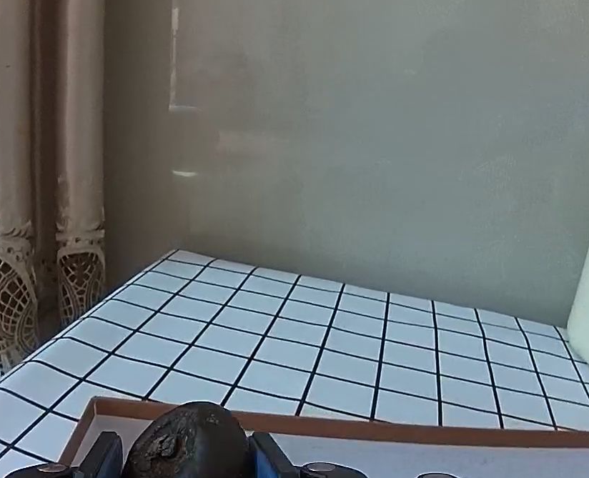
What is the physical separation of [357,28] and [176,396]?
403mm

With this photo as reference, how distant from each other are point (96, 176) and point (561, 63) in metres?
0.514

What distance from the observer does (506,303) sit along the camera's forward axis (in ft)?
1.826

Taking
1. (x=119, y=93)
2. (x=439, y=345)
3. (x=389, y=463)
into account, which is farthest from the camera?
(x=119, y=93)

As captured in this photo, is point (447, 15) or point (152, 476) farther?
point (447, 15)

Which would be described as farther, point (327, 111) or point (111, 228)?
point (111, 228)

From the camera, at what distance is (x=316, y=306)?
1.620ft

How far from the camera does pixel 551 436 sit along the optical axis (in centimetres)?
25.9

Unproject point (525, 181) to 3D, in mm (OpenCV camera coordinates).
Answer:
(244, -65, 525)

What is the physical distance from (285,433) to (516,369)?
265 mm

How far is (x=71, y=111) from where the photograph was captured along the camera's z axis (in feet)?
1.682

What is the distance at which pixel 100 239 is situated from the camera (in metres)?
0.575

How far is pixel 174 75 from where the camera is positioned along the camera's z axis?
1.880 feet

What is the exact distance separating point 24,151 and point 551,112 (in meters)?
0.541

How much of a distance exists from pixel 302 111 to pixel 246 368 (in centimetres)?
29.4

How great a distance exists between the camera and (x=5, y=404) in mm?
283

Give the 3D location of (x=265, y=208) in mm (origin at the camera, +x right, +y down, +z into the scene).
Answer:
(-31, -34, 589)

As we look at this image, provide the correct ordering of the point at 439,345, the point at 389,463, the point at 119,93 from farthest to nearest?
the point at 119,93, the point at 439,345, the point at 389,463

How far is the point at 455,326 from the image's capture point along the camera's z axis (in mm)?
486

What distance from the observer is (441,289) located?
0.569m

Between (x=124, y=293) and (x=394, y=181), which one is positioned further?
(x=394, y=181)

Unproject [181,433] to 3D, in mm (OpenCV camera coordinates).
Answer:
(-27, 49, 126)

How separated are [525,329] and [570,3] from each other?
0.342m
